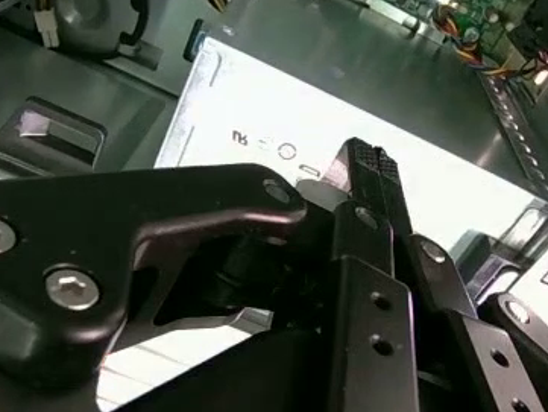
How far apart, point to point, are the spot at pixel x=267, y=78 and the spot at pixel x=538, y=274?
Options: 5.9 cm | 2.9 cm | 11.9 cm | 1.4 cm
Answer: 11.9 cm
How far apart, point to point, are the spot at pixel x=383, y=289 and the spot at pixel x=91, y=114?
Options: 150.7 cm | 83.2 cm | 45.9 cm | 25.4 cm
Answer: 25.4 cm
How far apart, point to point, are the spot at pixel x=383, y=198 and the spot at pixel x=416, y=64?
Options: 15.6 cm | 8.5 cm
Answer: 15.6 cm
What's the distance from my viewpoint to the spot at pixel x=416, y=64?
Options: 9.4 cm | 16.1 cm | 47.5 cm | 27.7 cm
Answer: 27.7 cm
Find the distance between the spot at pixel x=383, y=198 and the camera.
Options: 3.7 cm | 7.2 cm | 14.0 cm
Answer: 14.0 cm
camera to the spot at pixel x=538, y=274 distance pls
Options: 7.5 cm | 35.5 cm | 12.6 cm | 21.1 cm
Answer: 21.1 cm
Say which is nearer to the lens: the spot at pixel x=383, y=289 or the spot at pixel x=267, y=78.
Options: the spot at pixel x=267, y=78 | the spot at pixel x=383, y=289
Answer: the spot at pixel x=383, y=289
